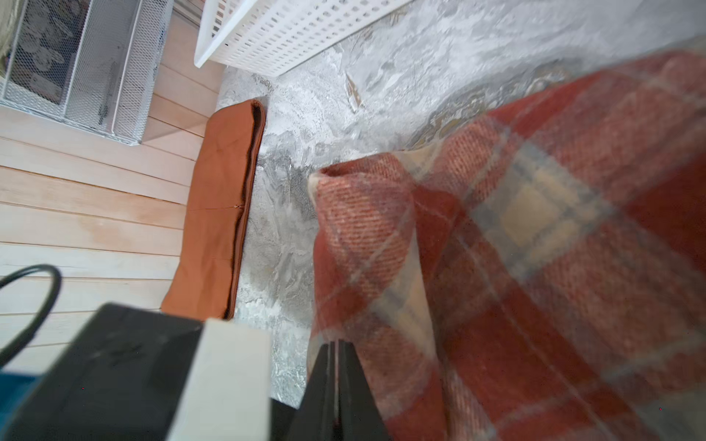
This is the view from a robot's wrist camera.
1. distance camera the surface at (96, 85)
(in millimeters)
Approximately 489 millimeters.
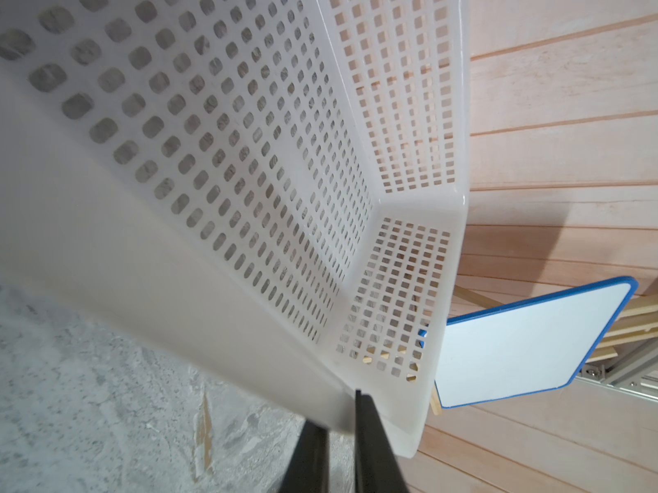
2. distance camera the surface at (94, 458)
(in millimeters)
Approximately 125 millimeters.
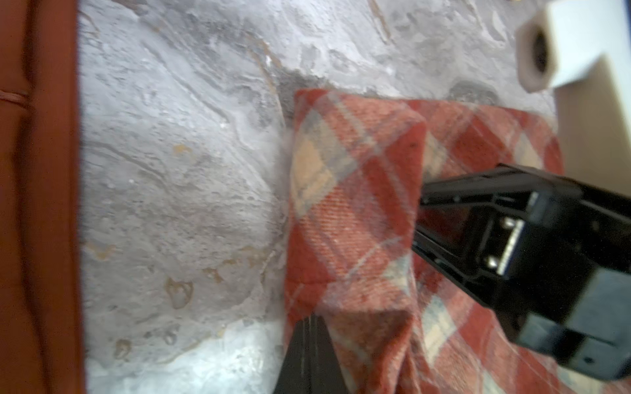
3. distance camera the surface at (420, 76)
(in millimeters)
Approximately 197 millimeters.
